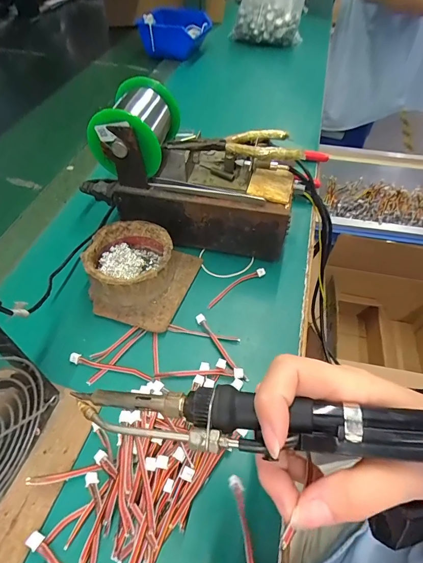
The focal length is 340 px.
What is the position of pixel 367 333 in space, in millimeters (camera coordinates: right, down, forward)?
(548, 181, 1181)

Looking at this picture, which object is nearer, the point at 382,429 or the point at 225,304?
the point at 382,429

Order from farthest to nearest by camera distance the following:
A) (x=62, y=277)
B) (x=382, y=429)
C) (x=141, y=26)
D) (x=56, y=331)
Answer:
(x=141, y=26) → (x=62, y=277) → (x=56, y=331) → (x=382, y=429)

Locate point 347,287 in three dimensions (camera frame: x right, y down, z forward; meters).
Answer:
(0.446, 0.019, 1.105)

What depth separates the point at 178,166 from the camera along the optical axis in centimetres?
36.7

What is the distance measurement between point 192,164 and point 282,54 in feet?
2.544

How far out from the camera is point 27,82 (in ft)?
3.095

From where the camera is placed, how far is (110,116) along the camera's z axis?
29.3 cm

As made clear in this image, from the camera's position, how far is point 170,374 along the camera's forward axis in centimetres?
28.6

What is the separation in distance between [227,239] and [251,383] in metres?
0.151

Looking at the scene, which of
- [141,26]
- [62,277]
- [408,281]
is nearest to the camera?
[62,277]

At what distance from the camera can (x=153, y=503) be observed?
0.218 m

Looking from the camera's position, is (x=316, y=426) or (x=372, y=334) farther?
(x=372, y=334)

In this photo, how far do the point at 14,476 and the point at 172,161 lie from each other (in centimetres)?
31.2

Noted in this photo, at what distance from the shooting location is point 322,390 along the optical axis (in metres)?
0.159

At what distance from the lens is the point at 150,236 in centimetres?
35.8

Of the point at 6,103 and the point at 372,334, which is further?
the point at 372,334

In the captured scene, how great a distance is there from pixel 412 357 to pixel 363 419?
4.158ft

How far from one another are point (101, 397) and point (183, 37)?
0.756 meters

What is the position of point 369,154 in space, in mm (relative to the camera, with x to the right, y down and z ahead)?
(555, -448, 1186)

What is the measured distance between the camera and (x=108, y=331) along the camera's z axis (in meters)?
0.313

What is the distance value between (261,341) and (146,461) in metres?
0.142

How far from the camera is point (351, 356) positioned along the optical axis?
1.217 meters
